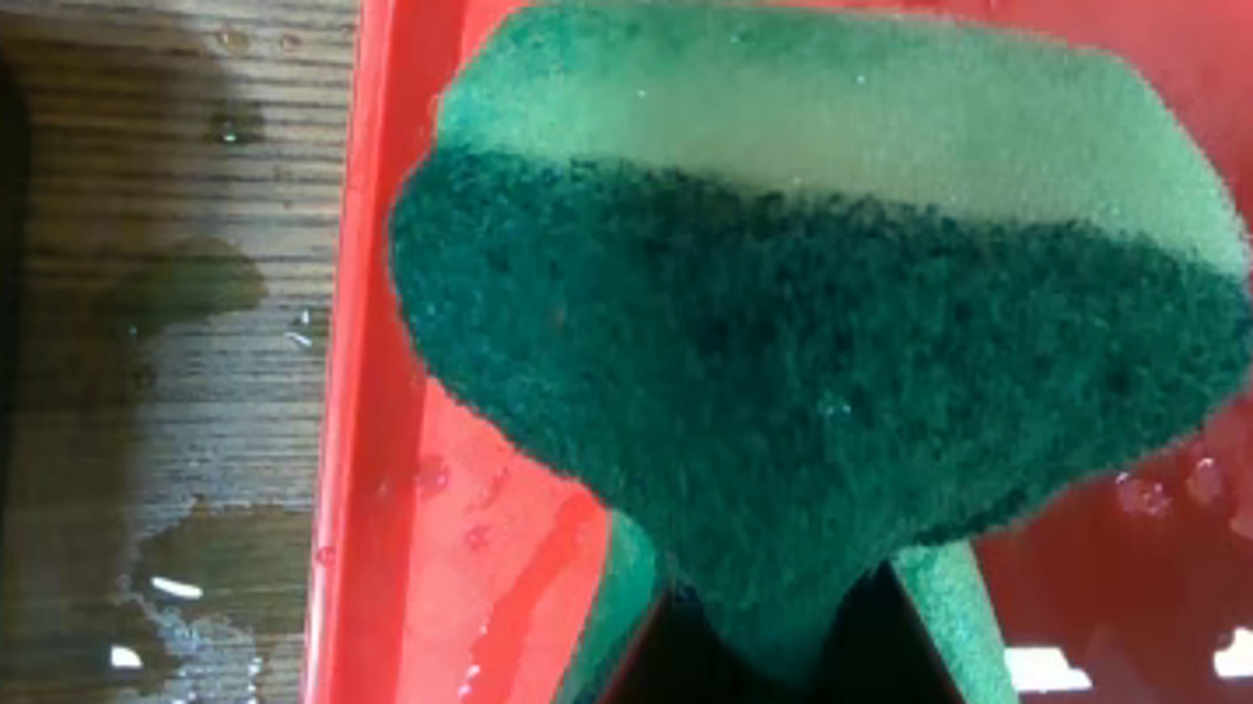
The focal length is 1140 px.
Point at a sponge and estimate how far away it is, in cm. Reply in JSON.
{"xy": [824, 260], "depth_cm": 6.8}
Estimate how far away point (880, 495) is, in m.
0.072
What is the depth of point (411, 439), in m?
0.177
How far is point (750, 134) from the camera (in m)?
0.070
